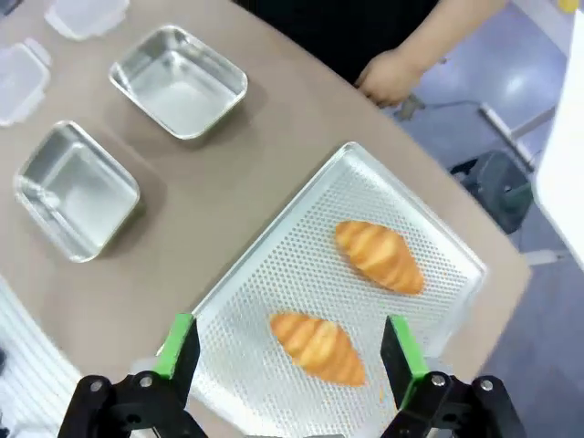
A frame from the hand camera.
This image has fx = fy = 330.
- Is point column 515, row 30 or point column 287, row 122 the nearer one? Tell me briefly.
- Point column 287, row 122, it seems.
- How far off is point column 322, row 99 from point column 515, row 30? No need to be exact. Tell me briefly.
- Just about 2.61 metres.
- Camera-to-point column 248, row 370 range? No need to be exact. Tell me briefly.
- 0.40 metres, roughly.
